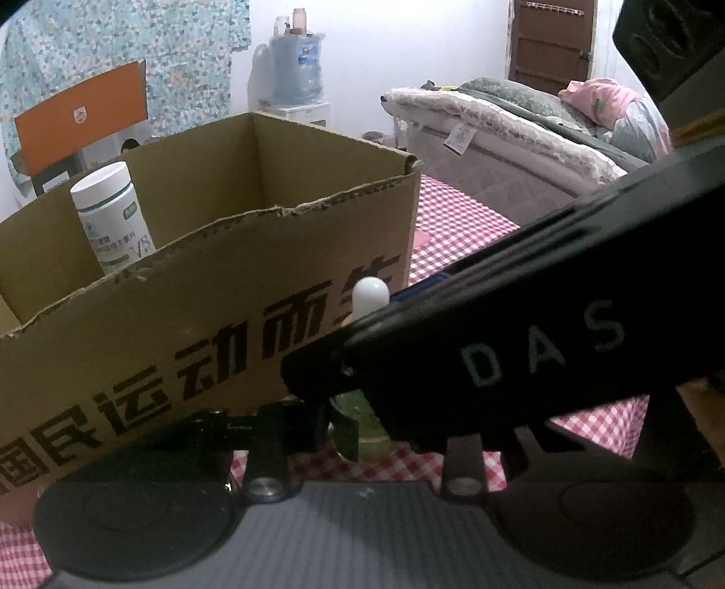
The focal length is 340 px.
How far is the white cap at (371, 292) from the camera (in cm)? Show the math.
True size ≈ 1.2 cm
Endpoints: (352, 302), (386, 286)
Apparent size = √((386 − 352)² + (302 − 286)²) = 38 px
Distance = focal length × true size / apparent size = 340 × 1.2 / 38 = 10.7 cm
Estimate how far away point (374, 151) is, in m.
0.17
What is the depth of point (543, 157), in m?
0.46
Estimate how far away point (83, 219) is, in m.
0.19
